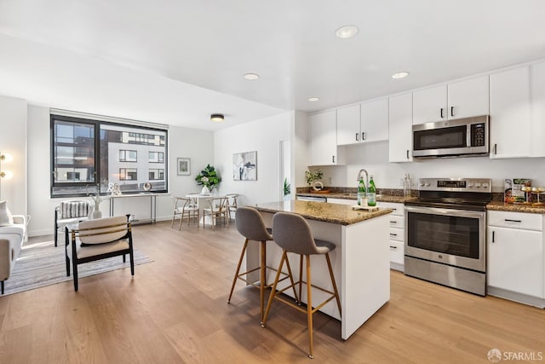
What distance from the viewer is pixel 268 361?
1686mm

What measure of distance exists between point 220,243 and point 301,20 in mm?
3669

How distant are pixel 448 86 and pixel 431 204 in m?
1.47

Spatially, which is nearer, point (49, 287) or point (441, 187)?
point (49, 287)

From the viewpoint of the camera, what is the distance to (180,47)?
2.34 metres

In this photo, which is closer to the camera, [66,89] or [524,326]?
[524,326]

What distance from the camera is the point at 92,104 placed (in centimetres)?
488

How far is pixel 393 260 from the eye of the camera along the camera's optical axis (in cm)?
327

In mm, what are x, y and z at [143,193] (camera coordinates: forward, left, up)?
(6363, 3205, -296)

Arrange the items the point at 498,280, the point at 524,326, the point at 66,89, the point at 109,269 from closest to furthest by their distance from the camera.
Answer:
the point at 524,326, the point at 498,280, the point at 109,269, the point at 66,89

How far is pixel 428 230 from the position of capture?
9.61 feet

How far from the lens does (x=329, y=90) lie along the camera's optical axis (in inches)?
138

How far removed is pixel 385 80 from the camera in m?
3.12

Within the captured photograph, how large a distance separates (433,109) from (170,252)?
4238 mm

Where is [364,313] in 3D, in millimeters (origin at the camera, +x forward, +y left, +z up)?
(2070, -740, -1060)

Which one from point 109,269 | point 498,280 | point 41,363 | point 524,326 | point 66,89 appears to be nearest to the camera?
point 41,363

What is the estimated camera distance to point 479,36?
2.14 m

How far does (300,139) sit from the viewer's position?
457 centimetres

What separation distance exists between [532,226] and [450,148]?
1.12 meters

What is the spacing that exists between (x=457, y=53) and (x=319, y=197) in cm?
244

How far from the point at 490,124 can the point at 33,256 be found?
6.28m

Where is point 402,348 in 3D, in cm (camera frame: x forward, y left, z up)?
(180, -91, -116)

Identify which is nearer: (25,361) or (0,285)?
(25,361)
